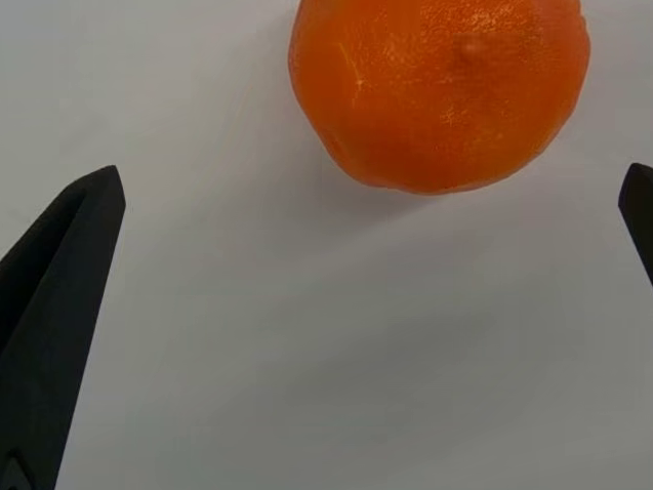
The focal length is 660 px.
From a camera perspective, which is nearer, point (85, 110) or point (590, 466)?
point (85, 110)

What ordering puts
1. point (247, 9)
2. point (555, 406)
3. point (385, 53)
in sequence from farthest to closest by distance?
point (555, 406) → point (247, 9) → point (385, 53)

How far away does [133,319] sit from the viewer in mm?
239

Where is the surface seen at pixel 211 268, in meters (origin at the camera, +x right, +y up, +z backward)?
(-0.040, -0.008, -0.232)

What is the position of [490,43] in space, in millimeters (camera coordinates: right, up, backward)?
(35, 43, -138)

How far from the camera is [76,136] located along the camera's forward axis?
22.4 centimetres

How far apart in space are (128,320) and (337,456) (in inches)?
3.59

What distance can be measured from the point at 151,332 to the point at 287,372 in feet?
0.167

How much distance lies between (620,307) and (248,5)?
0.161m

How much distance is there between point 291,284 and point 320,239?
1.9cm

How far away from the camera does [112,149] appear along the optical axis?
0.224m

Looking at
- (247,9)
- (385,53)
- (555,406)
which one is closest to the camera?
(385,53)

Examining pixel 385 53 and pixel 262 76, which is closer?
pixel 385 53

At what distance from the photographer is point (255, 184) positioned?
224 millimetres

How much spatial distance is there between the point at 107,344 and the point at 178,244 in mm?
47

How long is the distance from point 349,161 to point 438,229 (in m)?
0.067

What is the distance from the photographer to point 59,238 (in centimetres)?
9.9

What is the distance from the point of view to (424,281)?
0.752ft

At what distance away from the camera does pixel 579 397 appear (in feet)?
0.775

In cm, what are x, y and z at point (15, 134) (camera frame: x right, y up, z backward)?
(-10.6, 3.8, -22.5)

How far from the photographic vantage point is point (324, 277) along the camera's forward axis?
23.1cm

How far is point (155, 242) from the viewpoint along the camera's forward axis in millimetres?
231

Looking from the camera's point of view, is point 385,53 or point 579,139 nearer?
point 385,53
